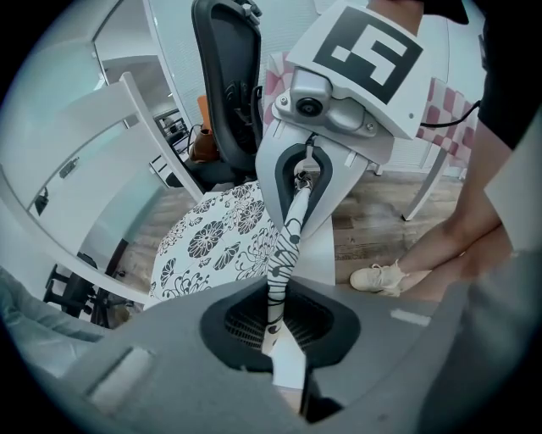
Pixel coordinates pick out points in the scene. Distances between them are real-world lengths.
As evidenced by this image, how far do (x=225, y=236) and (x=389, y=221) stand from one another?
3.013ft

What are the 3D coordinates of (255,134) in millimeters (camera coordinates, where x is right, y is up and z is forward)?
(-67, 327, 465)

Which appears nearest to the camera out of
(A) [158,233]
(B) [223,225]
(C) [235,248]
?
(C) [235,248]

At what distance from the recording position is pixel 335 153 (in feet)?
0.30

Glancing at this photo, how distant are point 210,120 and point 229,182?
0.26 metres

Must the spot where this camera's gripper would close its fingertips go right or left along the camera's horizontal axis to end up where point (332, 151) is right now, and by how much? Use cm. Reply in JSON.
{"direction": "right", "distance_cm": 4.1}

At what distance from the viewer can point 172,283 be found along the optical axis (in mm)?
198

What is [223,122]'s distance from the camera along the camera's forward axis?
0.36 meters

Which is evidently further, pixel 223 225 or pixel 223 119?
pixel 223 119

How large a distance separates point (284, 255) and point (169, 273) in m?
0.27

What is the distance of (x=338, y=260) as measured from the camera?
1.938 feet

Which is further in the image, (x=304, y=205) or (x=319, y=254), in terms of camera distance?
(x=319, y=254)

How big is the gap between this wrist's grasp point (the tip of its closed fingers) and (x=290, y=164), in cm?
10.0

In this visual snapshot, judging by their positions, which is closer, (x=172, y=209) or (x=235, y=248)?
(x=235, y=248)

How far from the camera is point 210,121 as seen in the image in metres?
0.35

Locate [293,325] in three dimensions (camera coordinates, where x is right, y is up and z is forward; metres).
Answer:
(0.017, -0.086, 0.080)

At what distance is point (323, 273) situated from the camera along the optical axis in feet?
0.58

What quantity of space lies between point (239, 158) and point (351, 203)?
75.8cm

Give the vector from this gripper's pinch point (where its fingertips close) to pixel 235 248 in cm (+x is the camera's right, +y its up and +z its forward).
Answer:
(-8.1, -1.4, 13.2)

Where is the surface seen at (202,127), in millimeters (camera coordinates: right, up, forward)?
(-275, 349, 413)

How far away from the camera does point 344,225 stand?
2.310 feet

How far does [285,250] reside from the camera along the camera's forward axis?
3.99 inches

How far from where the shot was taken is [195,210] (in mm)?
340

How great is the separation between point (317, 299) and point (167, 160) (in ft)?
1.42

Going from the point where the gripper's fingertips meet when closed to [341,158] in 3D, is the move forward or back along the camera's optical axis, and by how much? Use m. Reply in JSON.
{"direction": "back", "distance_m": 0.019}

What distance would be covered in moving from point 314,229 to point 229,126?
1.501 ft

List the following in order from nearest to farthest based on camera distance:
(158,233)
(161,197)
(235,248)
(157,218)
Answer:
(235,248)
(158,233)
(157,218)
(161,197)
